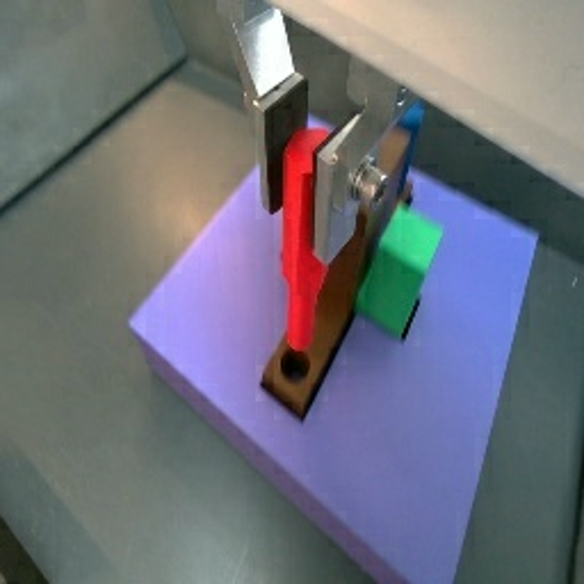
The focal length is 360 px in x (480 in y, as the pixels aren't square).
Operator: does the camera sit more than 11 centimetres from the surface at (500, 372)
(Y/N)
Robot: Y.
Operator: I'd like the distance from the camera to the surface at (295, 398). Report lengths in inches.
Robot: 8.5 inches.
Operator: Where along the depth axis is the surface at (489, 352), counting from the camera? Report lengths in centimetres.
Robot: 24.1 centimetres.
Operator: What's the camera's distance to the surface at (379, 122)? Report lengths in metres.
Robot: 0.108 metres.
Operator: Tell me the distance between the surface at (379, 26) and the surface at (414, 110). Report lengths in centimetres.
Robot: 20.5 centimetres.
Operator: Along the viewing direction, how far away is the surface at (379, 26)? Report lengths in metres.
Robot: 0.070 metres.
